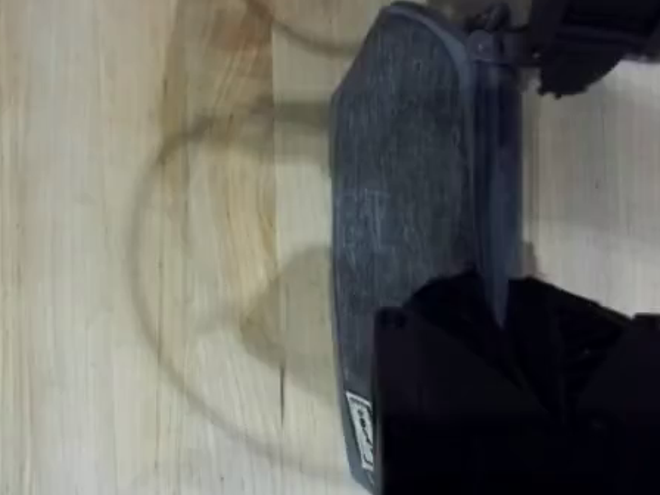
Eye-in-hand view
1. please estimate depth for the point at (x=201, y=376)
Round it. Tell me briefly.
It's about 11 inches away.
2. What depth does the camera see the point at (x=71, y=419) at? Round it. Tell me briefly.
12 inches or so.
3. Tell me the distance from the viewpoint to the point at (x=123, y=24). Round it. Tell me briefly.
The camera is 11 inches from the point at (x=123, y=24).
